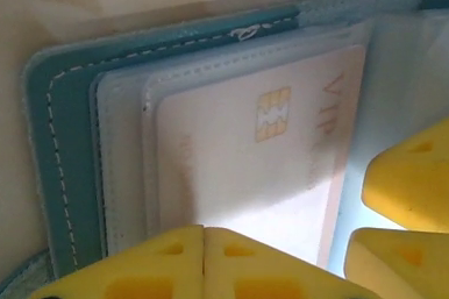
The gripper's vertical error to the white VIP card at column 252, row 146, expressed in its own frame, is 0.7 inches up.
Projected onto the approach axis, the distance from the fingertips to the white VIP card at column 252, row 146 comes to 0.5 inches.
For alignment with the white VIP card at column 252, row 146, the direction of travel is right.
